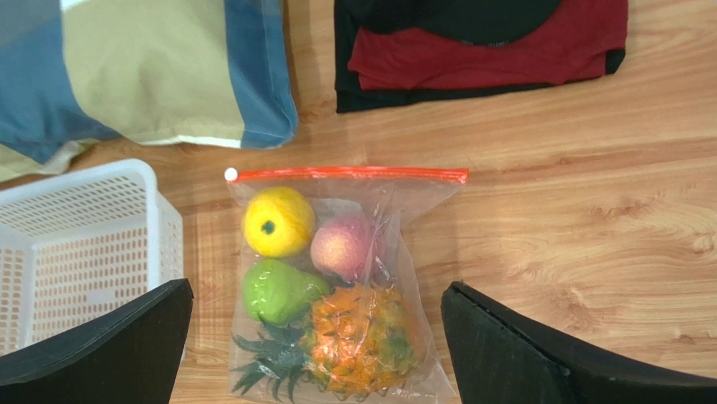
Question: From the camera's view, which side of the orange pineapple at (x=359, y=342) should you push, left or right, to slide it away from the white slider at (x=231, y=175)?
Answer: left

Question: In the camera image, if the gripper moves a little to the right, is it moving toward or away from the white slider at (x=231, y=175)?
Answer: away from

